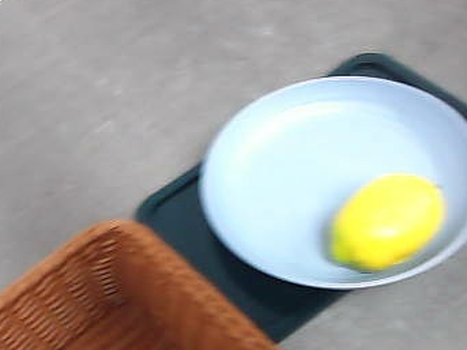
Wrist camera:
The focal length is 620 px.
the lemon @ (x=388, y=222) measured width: 8 cm
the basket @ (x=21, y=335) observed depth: 44 cm
